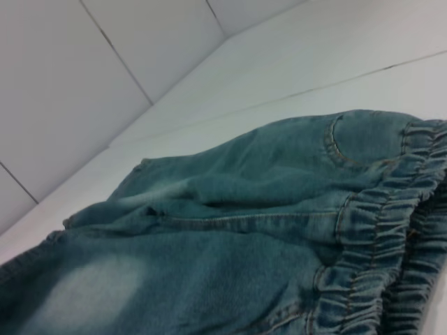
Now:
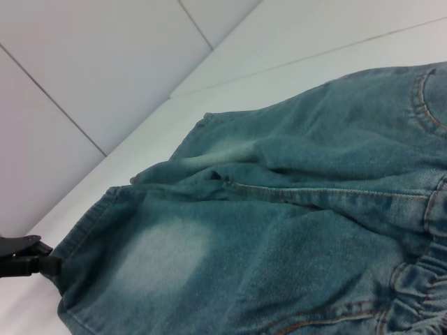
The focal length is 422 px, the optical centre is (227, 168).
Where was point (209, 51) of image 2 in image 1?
[149, 106]
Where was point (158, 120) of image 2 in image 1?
[93, 168]
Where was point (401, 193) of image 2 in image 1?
[316, 212]
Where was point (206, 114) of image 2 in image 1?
[143, 159]
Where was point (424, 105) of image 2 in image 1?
[334, 144]
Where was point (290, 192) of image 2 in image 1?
[221, 221]
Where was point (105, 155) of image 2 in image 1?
[37, 202]
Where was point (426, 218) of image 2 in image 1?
[337, 230]
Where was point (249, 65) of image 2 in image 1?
[186, 117]
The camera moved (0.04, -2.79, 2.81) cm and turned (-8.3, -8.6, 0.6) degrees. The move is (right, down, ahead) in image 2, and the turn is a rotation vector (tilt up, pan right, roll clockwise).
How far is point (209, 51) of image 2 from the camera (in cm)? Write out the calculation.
Match in image 1: (149, 106)
Lens distortion: small
Corrected for the turn = (149, 106) rotated by (8.3, 8.6, -0.6) degrees = (211, 44)
Parallax in y = 44 - 51 = -7 px, too small to triangulate
Estimated depth: about 107.1 cm
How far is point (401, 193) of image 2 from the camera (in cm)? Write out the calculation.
Match in image 1: (316, 212)
Lens distortion: small
Corrected for the turn = (316, 212) rotated by (8.3, 8.6, -0.6) degrees = (385, 150)
Parallax in y = 150 - 193 = -43 px
Pixels from centre = 150 - 168 = -18 px
Depth = (focal length * move down - pixels from centre * move ahead) / parallax = (422 * (-2.79) - (-18) * 2.81) / (-43) = (-1177.38 - (-50.58)) / (-43) = -1126.8 / (-43) = 26.2 cm
